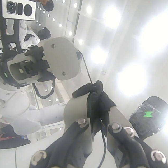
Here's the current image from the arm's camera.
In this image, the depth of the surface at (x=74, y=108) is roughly 11cm.
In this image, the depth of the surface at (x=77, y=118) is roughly 11cm.
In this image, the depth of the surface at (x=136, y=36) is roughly 290cm.
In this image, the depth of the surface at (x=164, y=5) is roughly 236cm.
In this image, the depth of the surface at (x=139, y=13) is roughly 289cm.
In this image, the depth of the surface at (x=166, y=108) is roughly 39cm.
